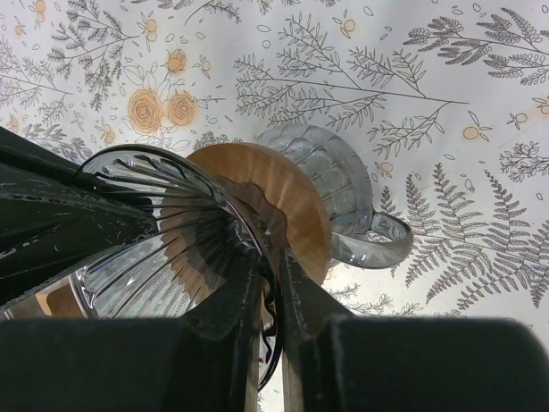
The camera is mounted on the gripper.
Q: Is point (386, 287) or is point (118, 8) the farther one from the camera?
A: point (118, 8)
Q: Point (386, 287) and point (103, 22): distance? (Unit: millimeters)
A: about 336 mm
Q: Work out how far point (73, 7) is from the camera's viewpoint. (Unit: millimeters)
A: about 327 mm
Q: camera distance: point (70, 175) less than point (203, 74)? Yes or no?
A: yes
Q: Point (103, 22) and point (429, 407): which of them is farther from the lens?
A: point (103, 22)
